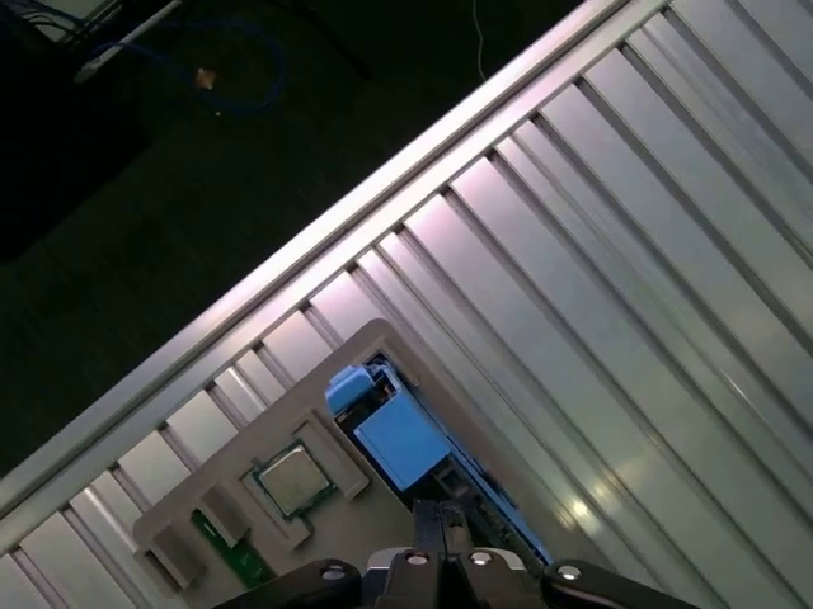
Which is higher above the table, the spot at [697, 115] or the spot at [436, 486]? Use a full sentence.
Of the spot at [697, 115] and the spot at [436, 486], the spot at [436, 486] is higher.

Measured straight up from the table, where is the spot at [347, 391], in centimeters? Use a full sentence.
Measured up from the table, the spot at [347, 391] is at 16.1 centimeters.

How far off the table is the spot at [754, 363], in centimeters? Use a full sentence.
Relative to the table, the height of the spot at [754, 363] is 0.0 centimeters.

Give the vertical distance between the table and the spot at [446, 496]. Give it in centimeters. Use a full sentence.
Relative to the table, the height of the spot at [446, 496] is 15.3 centimeters.

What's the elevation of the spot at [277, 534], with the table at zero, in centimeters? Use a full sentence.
Relative to the table, the height of the spot at [277, 534] is 1.6 centimeters.

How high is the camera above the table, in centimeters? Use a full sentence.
The lens's height over the table is 32.4 centimeters.

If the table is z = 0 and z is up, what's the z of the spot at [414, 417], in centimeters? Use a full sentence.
Measured up from the table, the spot at [414, 417] is at 15.7 centimeters.

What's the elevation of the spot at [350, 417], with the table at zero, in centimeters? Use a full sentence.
Measured up from the table, the spot at [350, 417] is at 15.2 centimeters.

